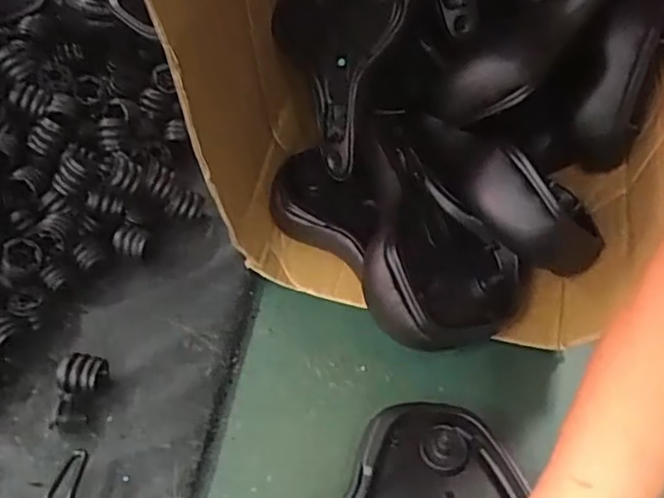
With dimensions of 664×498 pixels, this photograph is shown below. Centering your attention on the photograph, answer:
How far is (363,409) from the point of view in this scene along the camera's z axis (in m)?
0.649

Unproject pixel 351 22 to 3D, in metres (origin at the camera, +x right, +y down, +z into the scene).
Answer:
(0.024, -0.269, 0.770)

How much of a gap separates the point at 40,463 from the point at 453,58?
0.629 meters

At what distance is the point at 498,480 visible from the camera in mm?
560

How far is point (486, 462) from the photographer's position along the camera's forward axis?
570mm

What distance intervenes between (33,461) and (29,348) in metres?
0.115

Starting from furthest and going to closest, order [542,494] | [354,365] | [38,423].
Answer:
[354,365] > [38,423] > [542,494]

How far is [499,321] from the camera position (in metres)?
0.659

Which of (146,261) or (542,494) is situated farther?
(146,261)

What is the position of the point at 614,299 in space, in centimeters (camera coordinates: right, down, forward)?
(29.0, 5.2, 66.4)

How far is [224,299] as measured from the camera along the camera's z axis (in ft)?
2.289

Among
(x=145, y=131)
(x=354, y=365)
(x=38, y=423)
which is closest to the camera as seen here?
(x=38, y=423)

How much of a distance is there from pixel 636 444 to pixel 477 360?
11.95 inches

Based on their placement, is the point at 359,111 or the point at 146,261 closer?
the point at 146,261

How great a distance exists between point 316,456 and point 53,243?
1.110 ft

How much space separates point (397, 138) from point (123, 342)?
41.7 centimetres

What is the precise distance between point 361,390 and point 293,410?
0.071 metres

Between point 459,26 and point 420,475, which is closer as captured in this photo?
point 420,475

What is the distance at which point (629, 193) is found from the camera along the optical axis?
0.720 meters

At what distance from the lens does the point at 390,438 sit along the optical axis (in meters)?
0.561

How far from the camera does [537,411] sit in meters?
0.660

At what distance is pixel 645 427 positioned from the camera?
378 millimetres

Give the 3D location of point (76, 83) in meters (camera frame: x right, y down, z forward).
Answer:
(-0.287, -0.185, 0.726)
